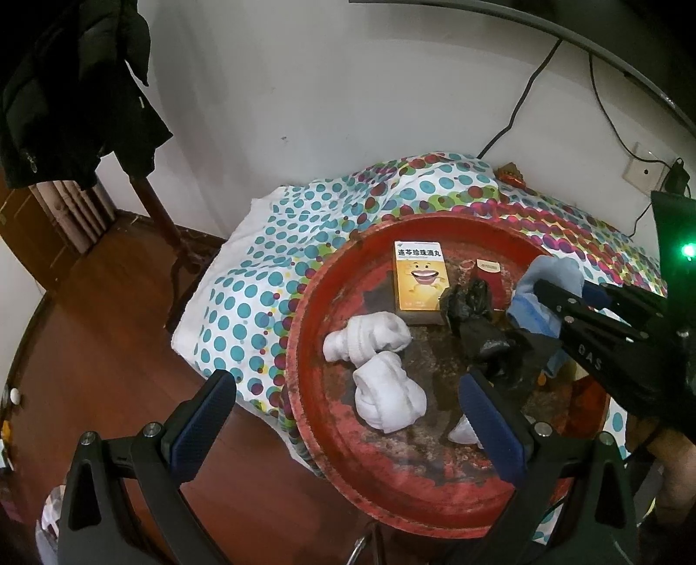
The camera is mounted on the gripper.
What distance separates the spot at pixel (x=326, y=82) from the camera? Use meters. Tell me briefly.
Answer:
The spot at pixel (x=326, y=82) lies at roughly 0.407m from the camera.
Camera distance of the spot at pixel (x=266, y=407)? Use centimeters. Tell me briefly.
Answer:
The camera is separated from the spot at pixel (x=266, y=407) by 36.1cm.
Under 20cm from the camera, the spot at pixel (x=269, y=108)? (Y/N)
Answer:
N
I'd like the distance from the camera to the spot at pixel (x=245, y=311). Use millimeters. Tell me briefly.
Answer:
The distance from the camera to the spot at pixel (x=245, y=311) is 405mm.
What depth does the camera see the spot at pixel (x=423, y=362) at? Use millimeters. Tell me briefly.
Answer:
In camera coordinates, the spot at pixel (x=423, y=362) has a depth of 235mm.
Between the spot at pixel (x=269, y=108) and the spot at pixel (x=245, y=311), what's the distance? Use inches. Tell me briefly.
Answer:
Between the spot at pixel (x=269, y=108) and the spot at pixel (x=245, y=311), the distance is 18.7in.
